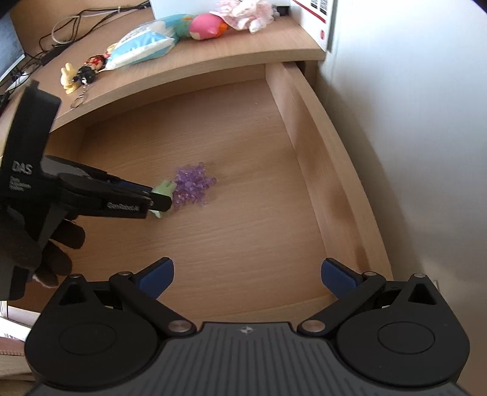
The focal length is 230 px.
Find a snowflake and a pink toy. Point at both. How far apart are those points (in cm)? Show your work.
Snowflake: pixel (194, 185), depth ~ 23.7 cm
Pink toy: pixel (207, 26), depth ~ 20.6 cm
Gap across the image ~ 19.5 cm
Depth gap = 23.7 - 20.6 = 3.1 cm
Distance = sqrt(gap across the image**2 + depth gap**2) = sqrt(19.5**2 + 3.1**2) = 19.7 cm
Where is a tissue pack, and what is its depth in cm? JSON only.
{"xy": [142, 43], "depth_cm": 18.3}
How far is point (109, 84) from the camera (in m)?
0.21
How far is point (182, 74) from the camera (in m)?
0.21
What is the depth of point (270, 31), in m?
0.23
